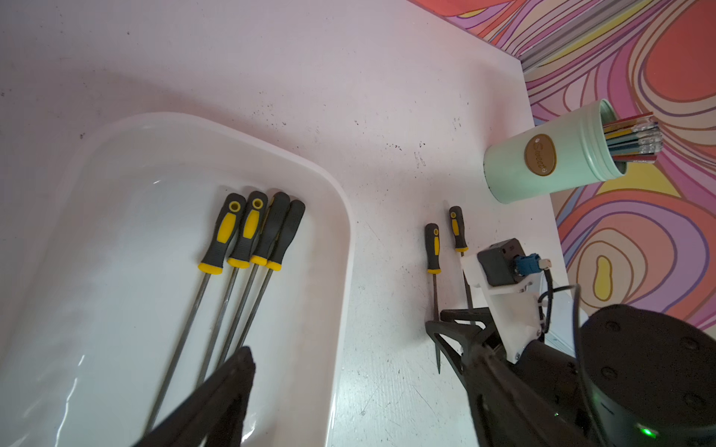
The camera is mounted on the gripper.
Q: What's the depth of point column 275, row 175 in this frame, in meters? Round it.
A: Roughly 0.21 m
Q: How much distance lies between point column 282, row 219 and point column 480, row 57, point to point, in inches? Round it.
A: Roughly 20 in
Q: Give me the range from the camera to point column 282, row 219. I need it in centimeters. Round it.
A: Roughly 22 cm
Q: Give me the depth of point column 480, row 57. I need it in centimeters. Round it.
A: Roughly 50 cm
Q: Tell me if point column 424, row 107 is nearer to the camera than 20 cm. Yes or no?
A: No
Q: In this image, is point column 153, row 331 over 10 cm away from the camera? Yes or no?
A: Yes
